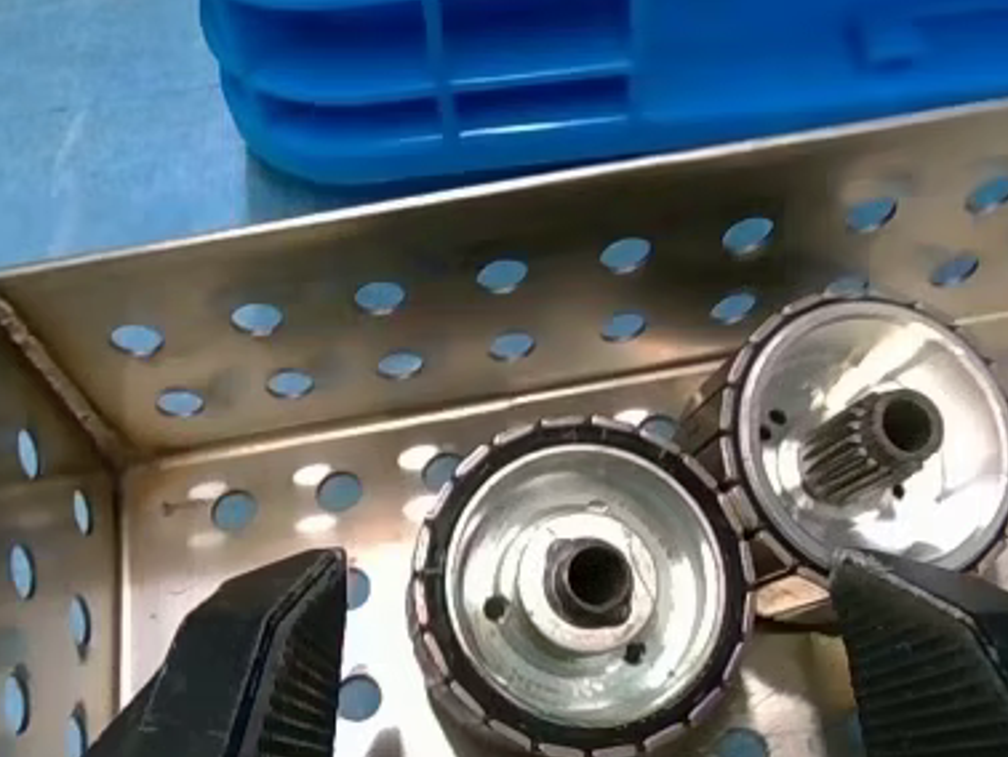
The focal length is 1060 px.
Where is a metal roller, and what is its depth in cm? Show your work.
Location: (577, 590)
Endpoints: (412, 589), (748, 589)
Apparent span = 748 - 412 = 336 px
True span ≈ 3.5 cm
Distance from the camera = focal length · true span / apparent span = 1060 · 3.5 / 336 = 11.0 cm
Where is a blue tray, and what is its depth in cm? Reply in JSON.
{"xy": [417, 17], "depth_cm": 13.4}
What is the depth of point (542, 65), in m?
0.137
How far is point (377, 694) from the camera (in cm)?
12.9
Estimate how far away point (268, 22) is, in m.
0.135
